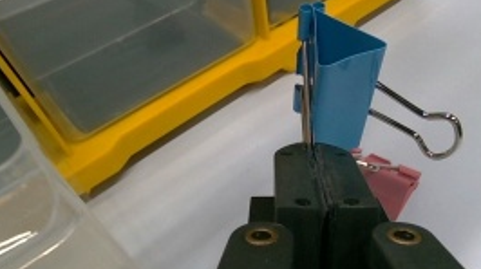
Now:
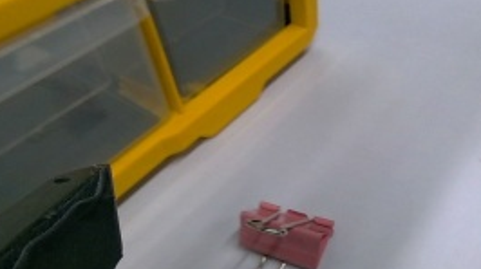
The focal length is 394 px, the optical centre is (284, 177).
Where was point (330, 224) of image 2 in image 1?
[415, 175]
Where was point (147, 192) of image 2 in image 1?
[221, 118]
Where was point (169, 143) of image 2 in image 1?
[250, 69]
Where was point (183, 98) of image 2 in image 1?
[270, 24]
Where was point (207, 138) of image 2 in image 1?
[287, 71]
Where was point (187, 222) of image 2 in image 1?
[259, 153]
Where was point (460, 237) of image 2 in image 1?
out of view
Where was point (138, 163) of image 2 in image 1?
[217, 85]
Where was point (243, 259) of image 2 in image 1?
hidden
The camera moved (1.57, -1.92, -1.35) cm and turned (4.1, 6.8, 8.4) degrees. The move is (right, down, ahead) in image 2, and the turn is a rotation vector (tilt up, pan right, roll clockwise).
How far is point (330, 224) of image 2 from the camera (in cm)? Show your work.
In image 1: (415, 175)
Lens distortion: small
With the camera's turn undone = (415, 175) rotated by (-4.1, -6.8, -8.4) degrees = (365, 188)
Shift in y = 188 - 224 = -36 px
Pixels from centre = 188 - 177 = 11 px
Depth = (focal length * move down - pixels from centre * move ahead) / shift = (394 * (-1.92) - 11 * (-1.35)) / (-36) = (-756.48 - (-14.85)) / (-36) = -741.63 / (-36) = 20.6 cm
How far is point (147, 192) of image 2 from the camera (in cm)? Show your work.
In image 1: (221, 118)
Lens distortion: small
With the camera's turn undone = (221, 118) rotated by (-4.1, -6.8, -8.4) degrees = (167, 159)
Shift in y = 159 - 192 = -33 px
Pixels from centre = 159 - 177 = -18 px
Depth = (focal length * move down - pixels from centre * move ahead) / shift = (394 * (-1.92) - (-18) * (-1.35)) / (-33) = (-756.48 - 24.3) / (-33) = -780.78 / (-33) = 23.7 cm
